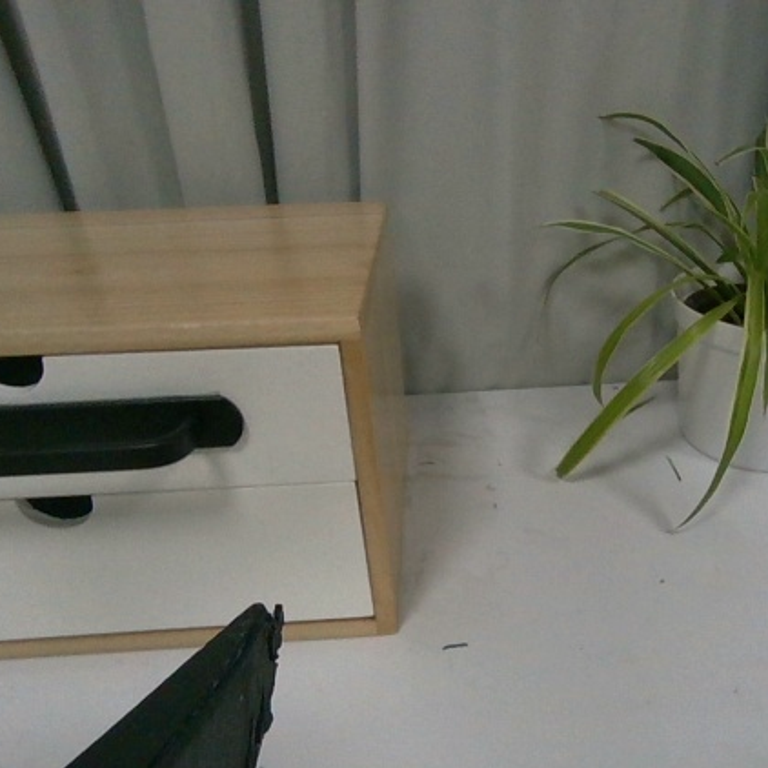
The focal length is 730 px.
Which way, and how far, should the hand shift sideways to be centered on the handle located at 64,435?
From here, 210 millimeters left.
What is the depth gap between the gripper fingertips and the handle located at 64,435, along the approach direction only?
The handle located at 64,435 is 225 millimeters ahead.
